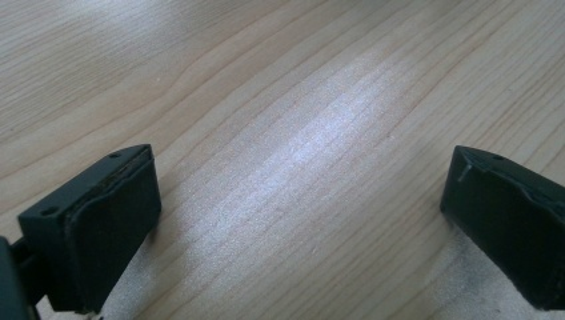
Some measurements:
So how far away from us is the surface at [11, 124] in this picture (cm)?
10.7 cm

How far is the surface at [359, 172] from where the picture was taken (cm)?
10.3 cm

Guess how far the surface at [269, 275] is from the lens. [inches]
3.5 in

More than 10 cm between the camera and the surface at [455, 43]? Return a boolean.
True

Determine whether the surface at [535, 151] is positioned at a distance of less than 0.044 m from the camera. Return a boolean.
False

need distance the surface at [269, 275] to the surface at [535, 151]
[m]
0.108 m

